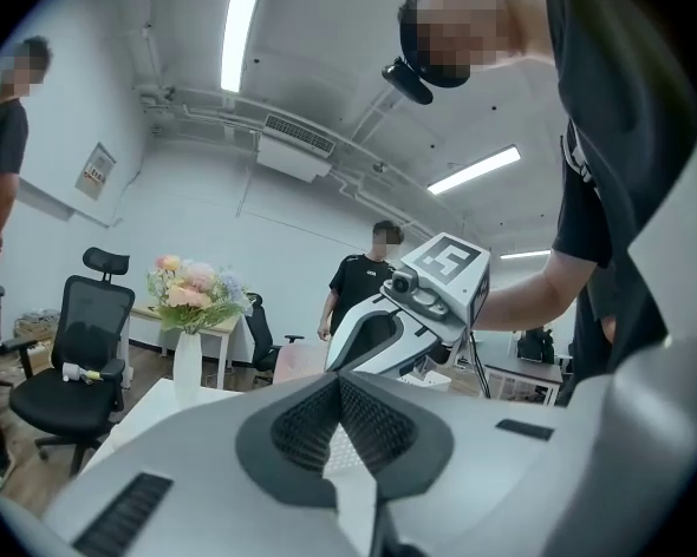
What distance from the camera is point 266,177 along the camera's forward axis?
2379mm

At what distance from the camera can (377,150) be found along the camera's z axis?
2575mm

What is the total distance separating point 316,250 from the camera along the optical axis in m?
2.739

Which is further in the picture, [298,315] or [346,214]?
[346,214]

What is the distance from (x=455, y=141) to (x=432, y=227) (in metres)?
1.925

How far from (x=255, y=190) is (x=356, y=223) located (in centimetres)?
174.7

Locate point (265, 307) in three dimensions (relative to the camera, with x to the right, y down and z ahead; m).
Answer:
(-1.158, 0.403, 2.313)

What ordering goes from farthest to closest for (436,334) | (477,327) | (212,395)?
(212,395), (477,327), (436,334)

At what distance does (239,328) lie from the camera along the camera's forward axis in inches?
82.68

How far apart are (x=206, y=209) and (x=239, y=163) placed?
2.891ft

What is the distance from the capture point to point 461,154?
2269 millimetres

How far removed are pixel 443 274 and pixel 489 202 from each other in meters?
4.550

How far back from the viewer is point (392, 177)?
2.826 metres

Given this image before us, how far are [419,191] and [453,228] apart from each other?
5.125 feet

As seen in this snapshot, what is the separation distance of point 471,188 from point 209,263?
465.2cm

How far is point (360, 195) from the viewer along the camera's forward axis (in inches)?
103.98

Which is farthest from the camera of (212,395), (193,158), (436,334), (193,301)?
(193,158)

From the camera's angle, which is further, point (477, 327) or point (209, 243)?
point (209, 243)

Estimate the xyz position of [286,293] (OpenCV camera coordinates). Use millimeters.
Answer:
(-894, 213, 2476)

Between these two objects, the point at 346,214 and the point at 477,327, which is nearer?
the point at 477,327

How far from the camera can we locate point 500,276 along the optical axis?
14.876 feet

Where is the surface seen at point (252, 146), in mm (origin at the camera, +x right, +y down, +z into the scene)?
(-1437, -2036, 2154)

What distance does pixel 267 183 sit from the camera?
7.842 feet
